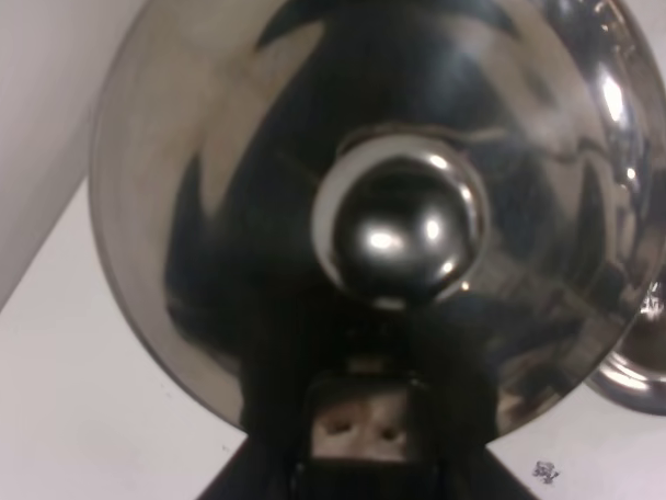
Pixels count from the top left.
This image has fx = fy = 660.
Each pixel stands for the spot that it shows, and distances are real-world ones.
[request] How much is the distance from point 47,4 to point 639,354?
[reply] 0.362m
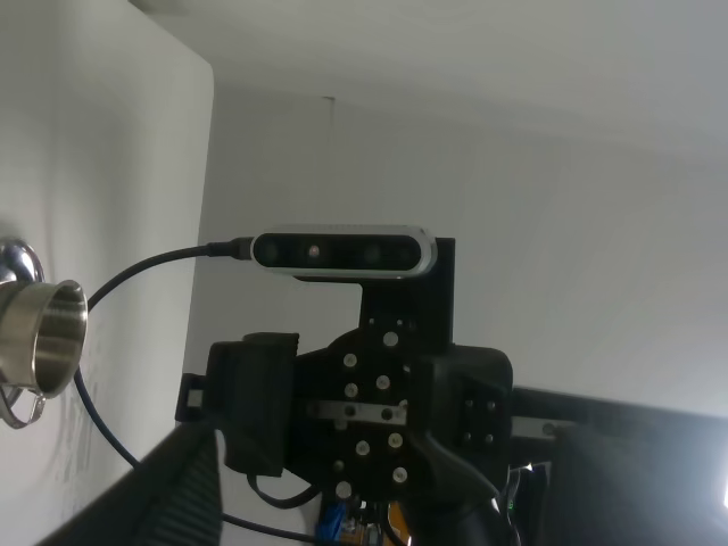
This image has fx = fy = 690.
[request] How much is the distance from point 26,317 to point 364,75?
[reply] 0.438m
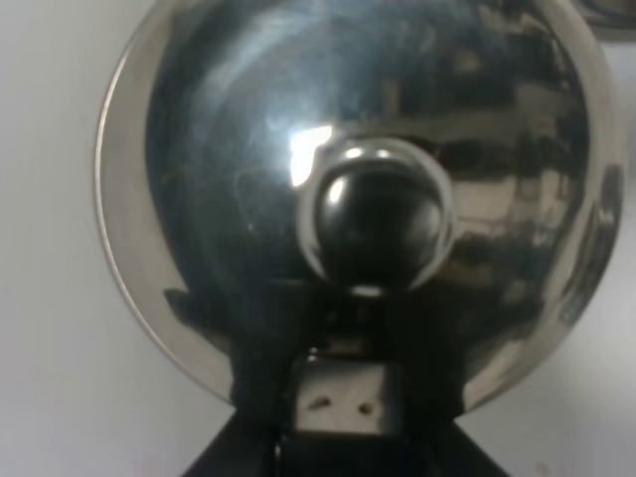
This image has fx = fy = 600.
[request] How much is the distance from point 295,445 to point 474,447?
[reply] 0.027m
